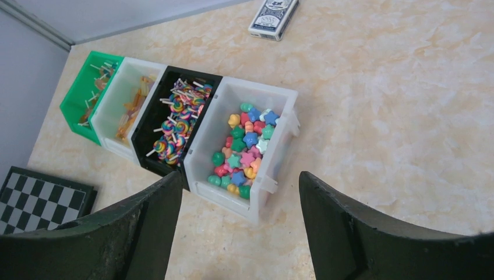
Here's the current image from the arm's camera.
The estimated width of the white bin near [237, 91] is 13 cm.
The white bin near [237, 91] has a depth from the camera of 39 cm.
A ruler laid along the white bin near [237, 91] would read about 18 cm.
